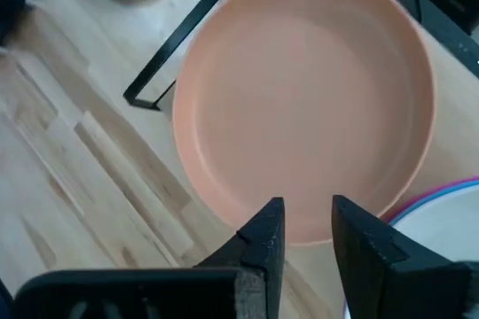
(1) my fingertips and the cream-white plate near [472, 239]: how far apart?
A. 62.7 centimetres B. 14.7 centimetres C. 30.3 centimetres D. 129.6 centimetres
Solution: B
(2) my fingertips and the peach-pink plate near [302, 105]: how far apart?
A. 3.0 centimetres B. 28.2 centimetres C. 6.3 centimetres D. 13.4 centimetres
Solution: D
